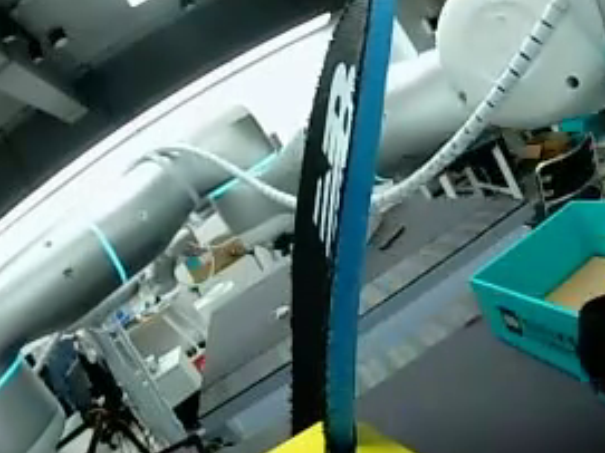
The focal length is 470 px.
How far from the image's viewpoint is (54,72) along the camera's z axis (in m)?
3.738

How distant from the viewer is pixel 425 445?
672 mm

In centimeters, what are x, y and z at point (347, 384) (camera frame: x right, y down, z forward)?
(0.9, 3.3, 9.5)

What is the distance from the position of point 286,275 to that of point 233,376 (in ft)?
3.241

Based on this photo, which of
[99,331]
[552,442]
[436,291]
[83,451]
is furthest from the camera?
[99,331]

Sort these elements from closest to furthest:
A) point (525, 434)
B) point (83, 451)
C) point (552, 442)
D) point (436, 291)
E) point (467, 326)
point (552, 442)
point (525, 434)
point (467, 326)
point (436, 291)
point (83, 451)

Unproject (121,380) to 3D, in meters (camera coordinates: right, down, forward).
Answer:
(-0.885, 0.727, 2.065)

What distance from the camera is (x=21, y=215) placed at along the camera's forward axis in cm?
451.0

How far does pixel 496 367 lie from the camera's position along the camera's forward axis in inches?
29.61

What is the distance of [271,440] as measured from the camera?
96.6 cm

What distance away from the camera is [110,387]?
7.766ft

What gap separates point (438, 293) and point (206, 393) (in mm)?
828

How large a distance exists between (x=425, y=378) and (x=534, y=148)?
3.758 m

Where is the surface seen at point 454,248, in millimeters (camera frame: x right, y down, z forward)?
(487, 70, 1456)

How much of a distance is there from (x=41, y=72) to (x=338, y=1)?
3194 mm

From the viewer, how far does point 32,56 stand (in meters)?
3.172

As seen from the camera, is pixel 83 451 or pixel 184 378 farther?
pixel 184 378

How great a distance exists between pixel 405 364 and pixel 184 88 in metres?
4.385

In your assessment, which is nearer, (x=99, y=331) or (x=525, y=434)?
(x=525, y=434)

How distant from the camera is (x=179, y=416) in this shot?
259.4 cm

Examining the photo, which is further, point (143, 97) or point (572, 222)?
point (143, 97)

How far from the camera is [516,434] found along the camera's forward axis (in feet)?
1.886

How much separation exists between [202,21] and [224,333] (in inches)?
149.51
